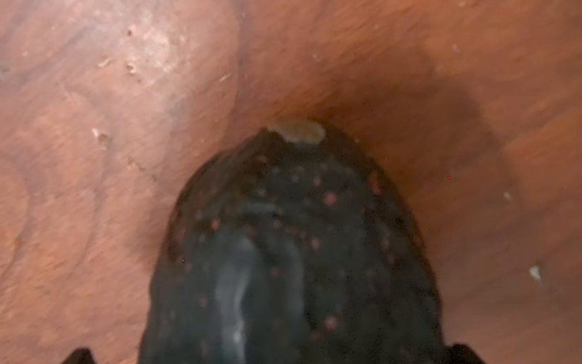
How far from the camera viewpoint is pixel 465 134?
9.4 cm

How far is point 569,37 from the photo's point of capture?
0.273 ft

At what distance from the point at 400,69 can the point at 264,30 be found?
2.7cm

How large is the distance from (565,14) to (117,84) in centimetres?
8.7

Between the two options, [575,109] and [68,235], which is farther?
[68,235]

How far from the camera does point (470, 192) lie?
0.328 ft

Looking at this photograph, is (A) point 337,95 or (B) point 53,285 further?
(B) point 53,285

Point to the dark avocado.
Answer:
(294, 335)

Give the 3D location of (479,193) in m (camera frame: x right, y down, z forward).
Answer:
(0.039, 0.002, 0.100)

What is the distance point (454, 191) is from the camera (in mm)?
100

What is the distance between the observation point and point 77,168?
4.15 inches

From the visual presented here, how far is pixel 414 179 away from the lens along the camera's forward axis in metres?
0.100

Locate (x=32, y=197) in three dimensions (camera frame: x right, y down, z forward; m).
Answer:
(-0.062, 0.003, 0.111)

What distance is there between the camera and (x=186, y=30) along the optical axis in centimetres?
8.8

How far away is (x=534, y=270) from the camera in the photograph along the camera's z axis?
0.354 ft

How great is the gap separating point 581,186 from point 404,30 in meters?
0.047

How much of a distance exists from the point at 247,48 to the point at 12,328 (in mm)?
101

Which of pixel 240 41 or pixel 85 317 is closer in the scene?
pixel 240 41
